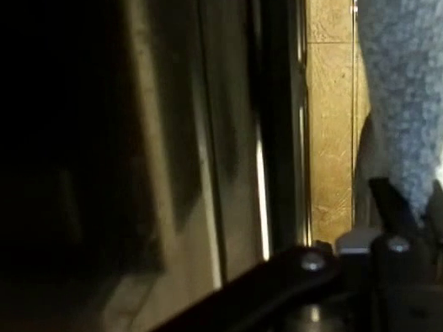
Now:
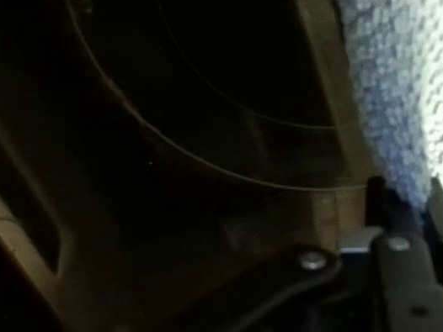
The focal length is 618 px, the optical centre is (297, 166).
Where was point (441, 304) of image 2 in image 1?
on the gripper
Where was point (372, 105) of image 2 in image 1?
moved
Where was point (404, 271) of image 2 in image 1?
on the gripper
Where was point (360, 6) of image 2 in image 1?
moved
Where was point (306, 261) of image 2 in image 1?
on the gripper
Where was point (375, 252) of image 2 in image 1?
on the gripper
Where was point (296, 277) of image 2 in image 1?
on the gripper
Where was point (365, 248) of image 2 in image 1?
on the gripper
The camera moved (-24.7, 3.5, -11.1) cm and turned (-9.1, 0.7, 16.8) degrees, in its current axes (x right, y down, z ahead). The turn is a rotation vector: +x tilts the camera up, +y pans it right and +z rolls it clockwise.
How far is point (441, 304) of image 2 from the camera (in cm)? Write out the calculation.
Same point in image 1: it moves with the camera, so can't triangulate
Estimated depth ≈ 10.1 cm
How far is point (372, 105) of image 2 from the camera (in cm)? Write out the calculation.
Same point in image 1: it moved, so can't triangulate
Estimated depth ≈ 15.6 cm
